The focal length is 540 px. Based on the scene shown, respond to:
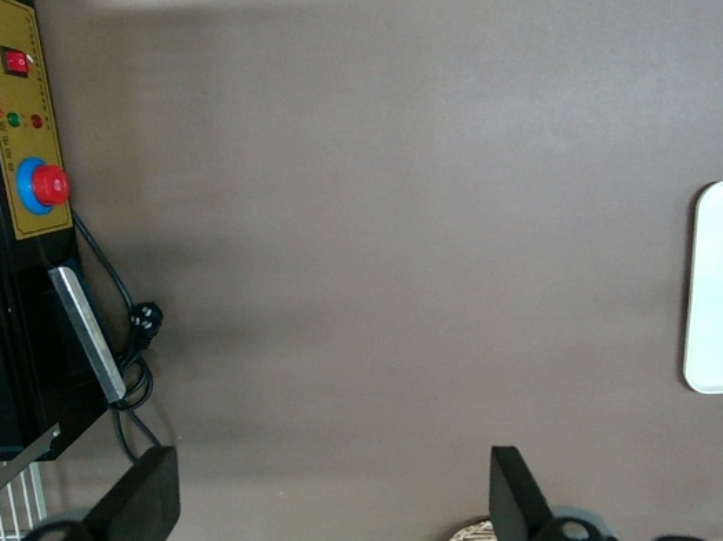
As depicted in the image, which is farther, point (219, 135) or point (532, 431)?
point (532, 431)

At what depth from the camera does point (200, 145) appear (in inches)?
23.14

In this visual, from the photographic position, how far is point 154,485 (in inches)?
4.91

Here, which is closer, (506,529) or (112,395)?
(506,529)

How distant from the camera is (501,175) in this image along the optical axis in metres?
0.583

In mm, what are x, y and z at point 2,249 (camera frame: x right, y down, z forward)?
(-313, -18, 482)

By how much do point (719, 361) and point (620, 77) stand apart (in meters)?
0.360

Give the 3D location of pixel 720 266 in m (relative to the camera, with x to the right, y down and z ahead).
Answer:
(0.419, -0.005, 0.596)

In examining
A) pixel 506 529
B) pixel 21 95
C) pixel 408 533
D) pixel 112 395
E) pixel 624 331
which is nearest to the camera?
pixel 506 529

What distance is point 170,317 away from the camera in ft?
2.076

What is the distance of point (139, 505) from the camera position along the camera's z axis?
0.382ft

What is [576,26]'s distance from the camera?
1.796 ft

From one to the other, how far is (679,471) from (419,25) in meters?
0.630

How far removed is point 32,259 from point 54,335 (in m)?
0.077

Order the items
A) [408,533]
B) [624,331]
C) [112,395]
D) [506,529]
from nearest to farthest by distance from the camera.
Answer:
[506,529]
[112,395]
[624,331]
[408,533]

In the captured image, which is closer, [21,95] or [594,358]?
[21,95]

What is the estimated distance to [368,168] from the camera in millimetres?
588

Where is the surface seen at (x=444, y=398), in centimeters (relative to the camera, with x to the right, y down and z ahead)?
(10.1, 15.6, 64.7)

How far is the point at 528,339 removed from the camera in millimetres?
626

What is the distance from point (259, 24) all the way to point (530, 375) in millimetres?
501

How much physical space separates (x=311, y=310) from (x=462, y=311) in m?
0.175

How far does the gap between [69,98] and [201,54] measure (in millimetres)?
148

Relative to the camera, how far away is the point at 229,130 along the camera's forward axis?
22.98 inches
